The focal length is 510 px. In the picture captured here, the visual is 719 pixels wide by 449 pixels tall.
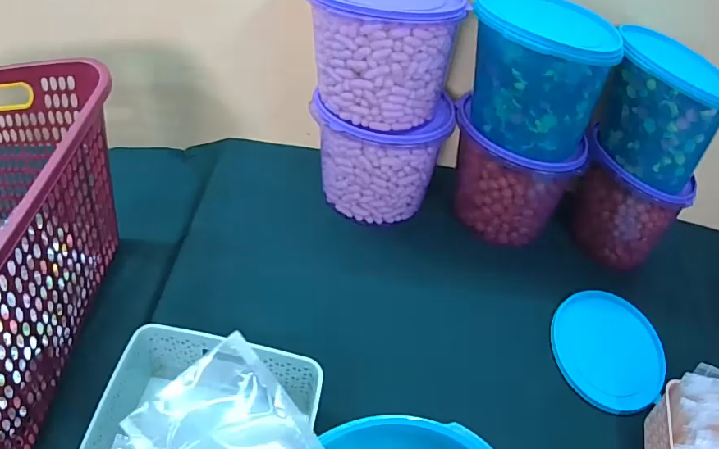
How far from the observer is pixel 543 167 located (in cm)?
69.2

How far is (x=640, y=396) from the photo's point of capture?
2.038 ft

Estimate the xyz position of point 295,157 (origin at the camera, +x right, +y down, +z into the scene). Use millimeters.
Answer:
(-110, -118, 884)

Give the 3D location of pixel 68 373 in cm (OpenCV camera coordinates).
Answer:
(-38.3, 19.3, 56.7)

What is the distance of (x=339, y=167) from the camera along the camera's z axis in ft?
2.452

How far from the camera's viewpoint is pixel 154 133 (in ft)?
3.052

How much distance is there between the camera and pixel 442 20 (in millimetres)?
581

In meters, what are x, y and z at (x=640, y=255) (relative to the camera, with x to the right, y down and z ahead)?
(0.479, 0.030, 0.754)

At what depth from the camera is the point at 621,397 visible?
2.022 feet

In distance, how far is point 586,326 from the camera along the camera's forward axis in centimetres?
68.9

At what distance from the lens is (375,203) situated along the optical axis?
0.772 metres

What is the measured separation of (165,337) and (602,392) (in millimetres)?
588

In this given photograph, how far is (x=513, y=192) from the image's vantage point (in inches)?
28.38
